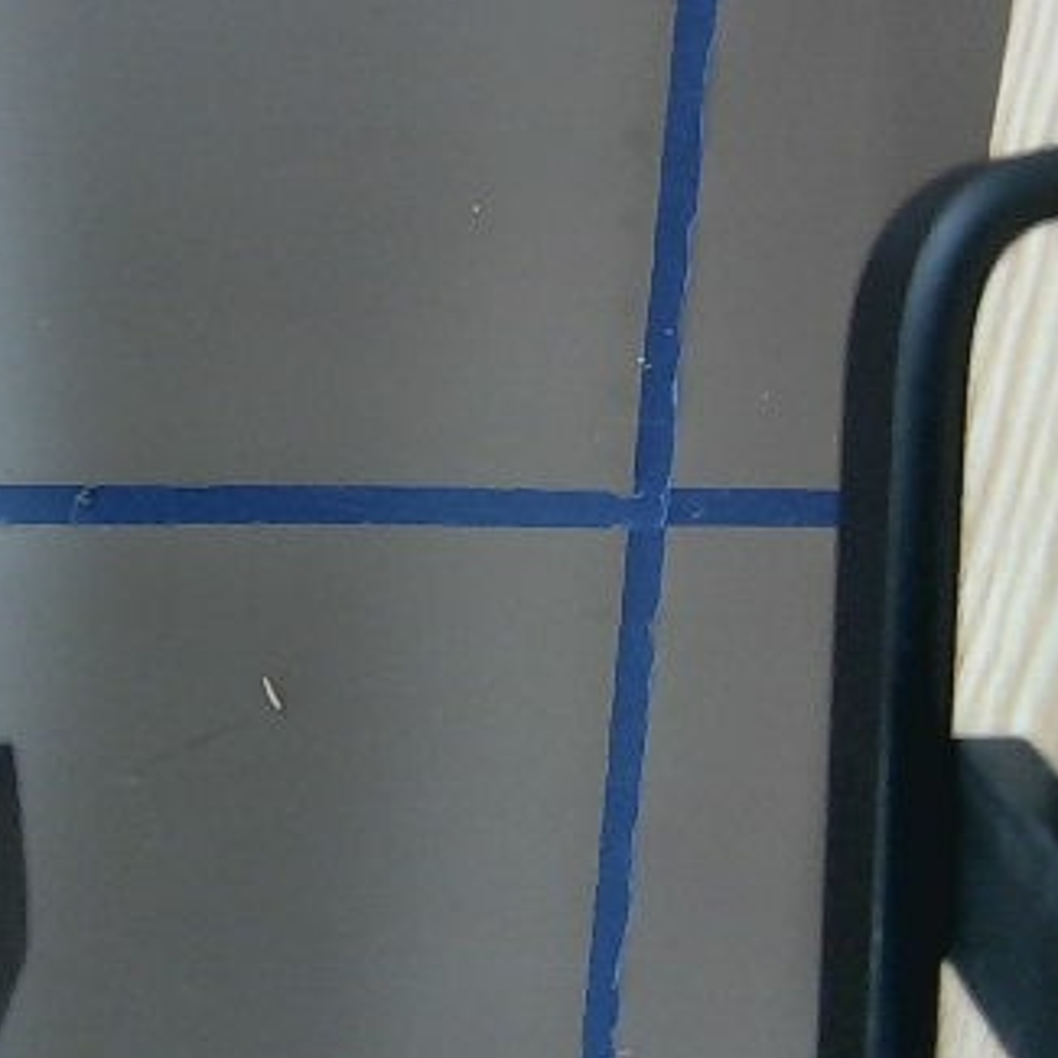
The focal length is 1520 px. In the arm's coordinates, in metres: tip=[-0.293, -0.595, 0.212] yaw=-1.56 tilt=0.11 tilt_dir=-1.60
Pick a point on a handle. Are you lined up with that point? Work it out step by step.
Handle: at (900, 616)
Where the gripper would land: (334, 394)
Gap right in the image ≈ 0.034 m
Gap up in the image ≈ 0.025 m, ignoring height (the point only appears below the landing spot because of the viewpoint)
Image right, in the arm's axes = (cos(yaw), sin(yaw)) = (cos(-1.56), sin(-1.56)) = (0.011, -1.000)
Image up, in the arm's axes = (-sin(yaw), cos(yaw)) = (1.000, 0.011)
Move = gap right · image right + gap up · image up = 0.034 · (0.011, -1.000) + 0.025 · (1.000, 0.011) = (0.025, -0.034) m
New position = tip + move = (-0.293, -0.595) + (0.025, -0.034) = (-0.268, -0.629) m
Distance to move = √(0.025² + (-0.034)²) = 0.042 m
Lined up (within 0.02 m)? 0.042 ≥ 0.02, so no
